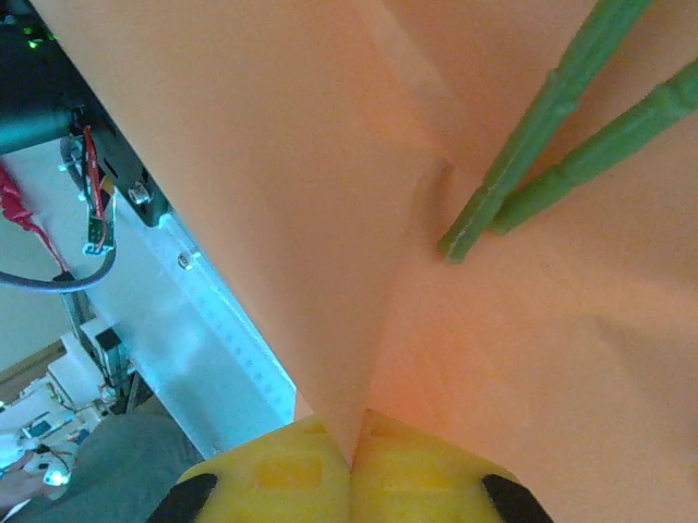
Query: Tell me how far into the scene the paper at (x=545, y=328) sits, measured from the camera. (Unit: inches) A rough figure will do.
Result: 4
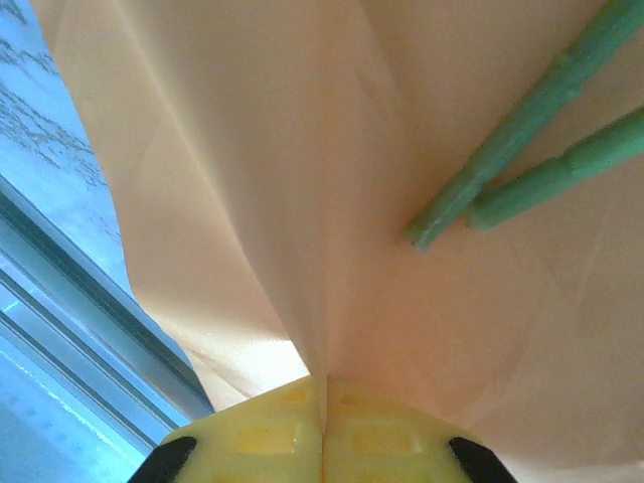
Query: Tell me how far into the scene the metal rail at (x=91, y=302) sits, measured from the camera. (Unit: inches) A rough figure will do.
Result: 6
